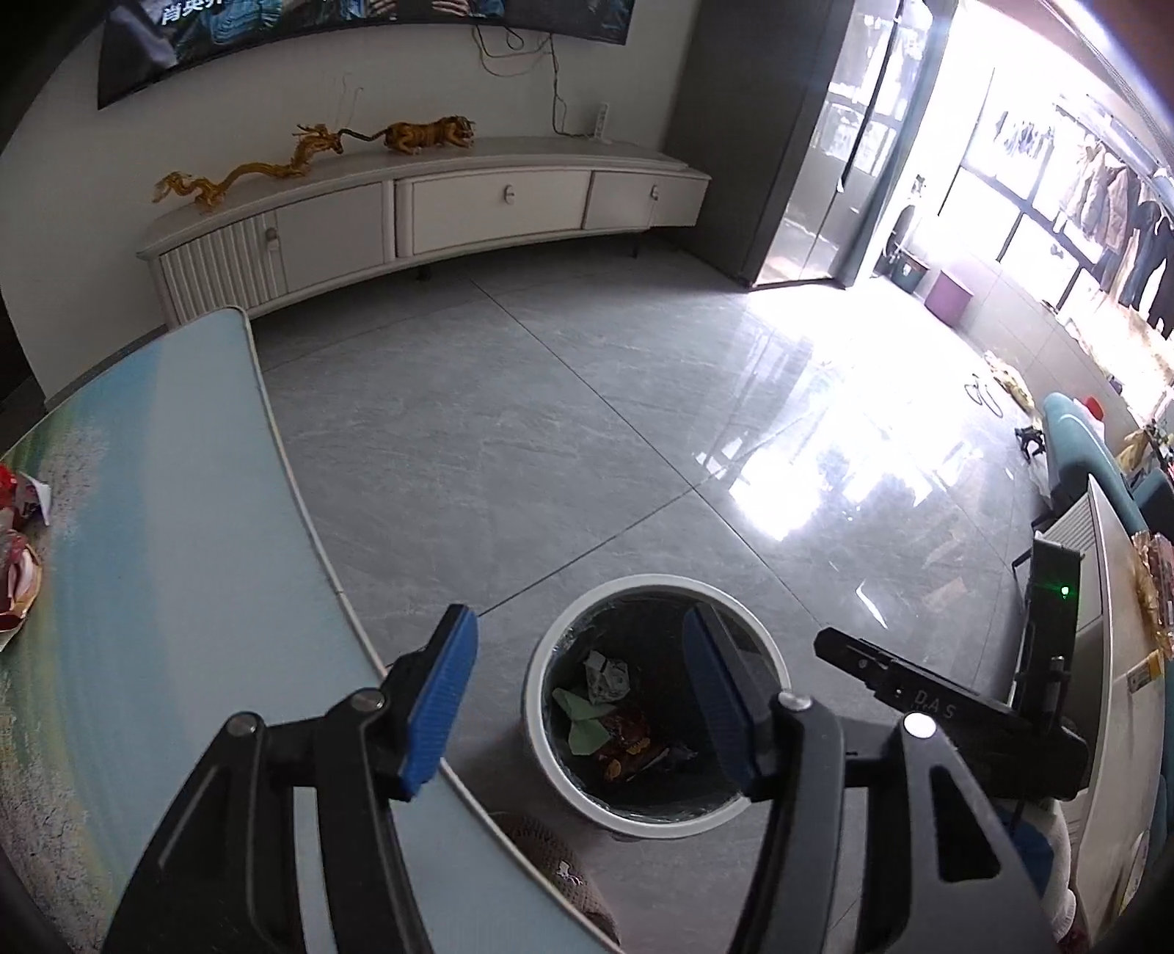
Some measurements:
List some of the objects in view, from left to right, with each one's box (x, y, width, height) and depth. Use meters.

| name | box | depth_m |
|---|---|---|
| white tv cabinet | [138, 137, 571, 189] | 0.825 |
| golden dragon figurine | [153, 116, 321, 95] | 0.832 |
| golden tiger figurine | [340, 116, 135, 39] | 0.830 |
| white trash can | [522, 575, 268, 265] | 0.459 |
| green paper scrap | [552, 688, 63, 34] | 0.491 |
| green paper scrap | [568, 718, 42, 38] | 0.483 |
| crumpled plastic wrapper | [584, 651, 46, 54] | 0.495 |

